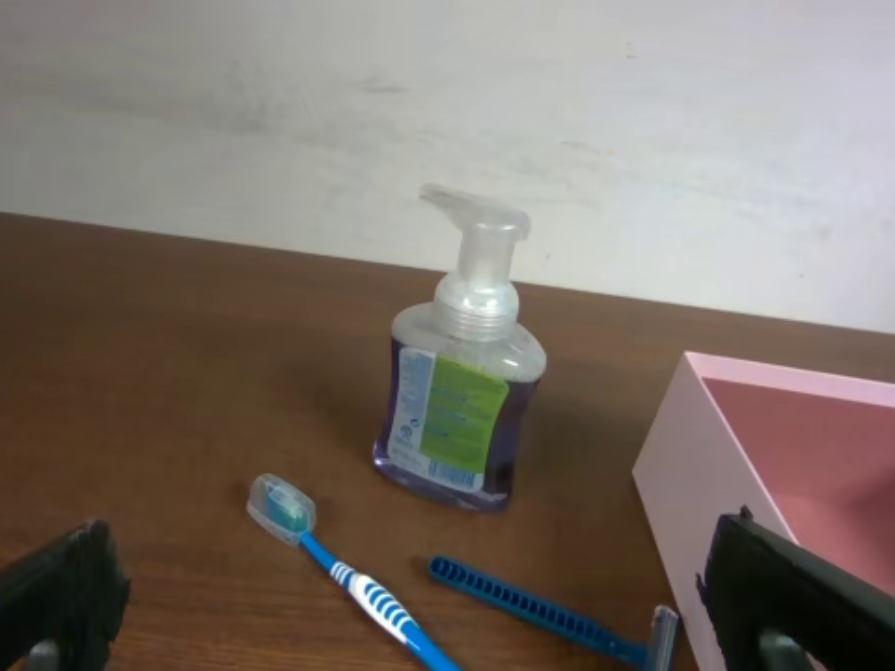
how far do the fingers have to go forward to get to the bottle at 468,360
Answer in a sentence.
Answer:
For the fingertips to be even with the bottle at 468,360, the arm must advance 186 mm.
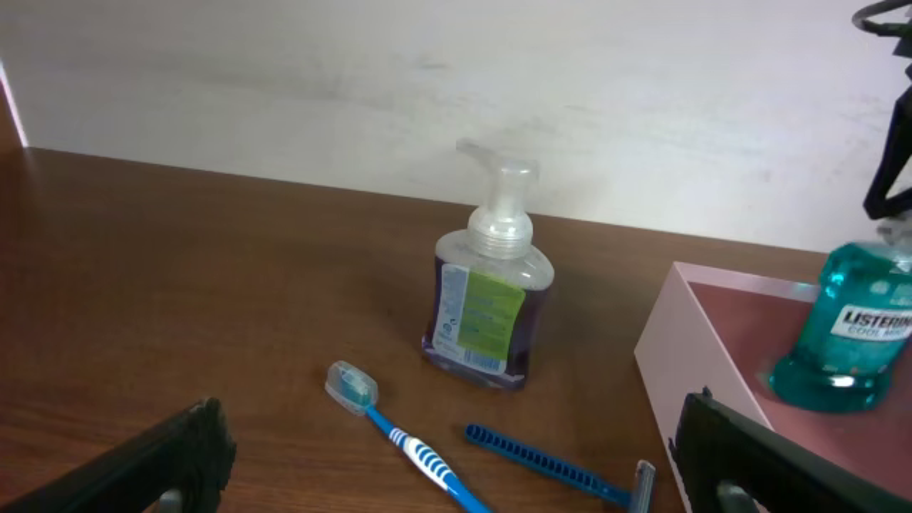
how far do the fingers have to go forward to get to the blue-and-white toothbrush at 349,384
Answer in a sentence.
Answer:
For the fingertips to be even with the blue-and-white toothbrush at 349,384, the arm must advance 163 mm.
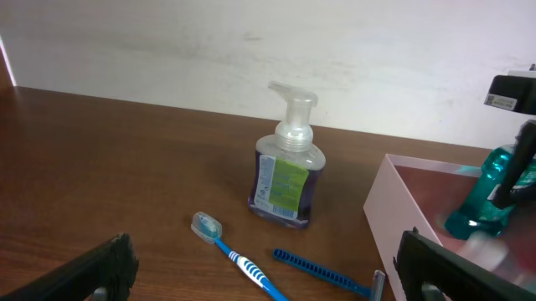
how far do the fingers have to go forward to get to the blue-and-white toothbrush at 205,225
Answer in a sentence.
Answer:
For the fingertips to be even with the blue-and-white toothbrush at 205,225, the arm must advance 163 mm.
